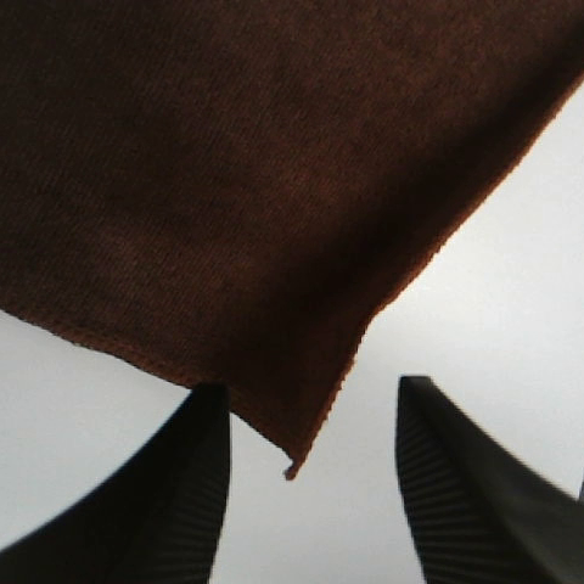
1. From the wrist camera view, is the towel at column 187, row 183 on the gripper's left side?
yes
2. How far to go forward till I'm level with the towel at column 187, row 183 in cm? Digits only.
4.3
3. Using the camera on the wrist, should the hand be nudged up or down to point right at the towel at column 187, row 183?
up
